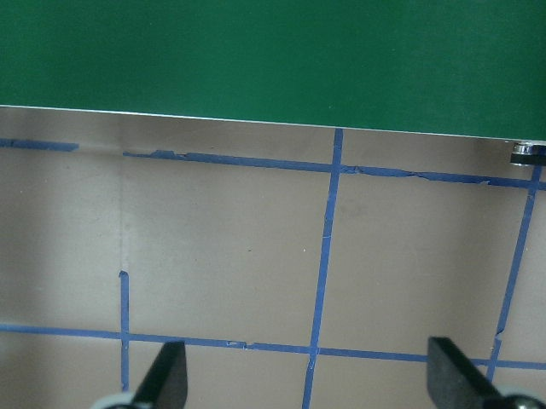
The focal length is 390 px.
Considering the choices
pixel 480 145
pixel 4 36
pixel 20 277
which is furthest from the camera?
pixel 20 277

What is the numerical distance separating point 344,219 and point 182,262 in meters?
0.206

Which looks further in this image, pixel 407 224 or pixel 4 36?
pixel 407 224

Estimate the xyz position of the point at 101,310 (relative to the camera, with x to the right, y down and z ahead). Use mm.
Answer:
(-225, 139, 501)

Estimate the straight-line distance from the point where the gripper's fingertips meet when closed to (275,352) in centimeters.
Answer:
38.1

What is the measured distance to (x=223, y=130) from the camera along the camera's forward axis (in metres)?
0.454

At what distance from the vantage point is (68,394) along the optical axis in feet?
1.729

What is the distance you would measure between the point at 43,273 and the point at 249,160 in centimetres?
29.5

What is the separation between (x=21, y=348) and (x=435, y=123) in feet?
1.876

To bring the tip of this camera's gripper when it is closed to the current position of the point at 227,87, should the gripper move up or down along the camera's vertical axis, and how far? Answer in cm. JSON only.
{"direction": "up", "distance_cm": 17.0}

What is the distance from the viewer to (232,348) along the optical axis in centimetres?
51.3

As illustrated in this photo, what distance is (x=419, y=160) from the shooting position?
18.20 inches

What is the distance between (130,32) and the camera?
1.210ft

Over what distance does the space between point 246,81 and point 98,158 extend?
8.17 inches

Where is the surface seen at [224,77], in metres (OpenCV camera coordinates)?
(-0.051, -0.119, 0.377)

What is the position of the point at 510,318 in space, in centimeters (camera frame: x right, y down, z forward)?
(29.9, 15.0, 50.6)

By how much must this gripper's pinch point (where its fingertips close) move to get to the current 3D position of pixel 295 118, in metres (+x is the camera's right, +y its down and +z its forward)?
(0.006, -0.141, 0.223)

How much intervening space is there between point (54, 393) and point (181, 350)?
1.687 feet

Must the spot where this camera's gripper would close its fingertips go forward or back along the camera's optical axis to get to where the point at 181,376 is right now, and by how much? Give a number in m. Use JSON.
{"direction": "back", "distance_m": 0.023}

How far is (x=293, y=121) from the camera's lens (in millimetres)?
383

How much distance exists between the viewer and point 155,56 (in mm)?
373

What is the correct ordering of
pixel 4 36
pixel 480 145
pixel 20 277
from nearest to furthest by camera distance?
pixel 4 36 < pixel 480 145 < pixel 20 277

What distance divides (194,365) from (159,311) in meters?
0.088

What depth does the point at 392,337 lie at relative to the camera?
1.676 feet

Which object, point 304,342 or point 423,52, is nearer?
point 423,52

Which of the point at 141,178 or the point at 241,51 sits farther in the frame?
the point at 141,178

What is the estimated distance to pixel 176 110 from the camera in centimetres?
38.2
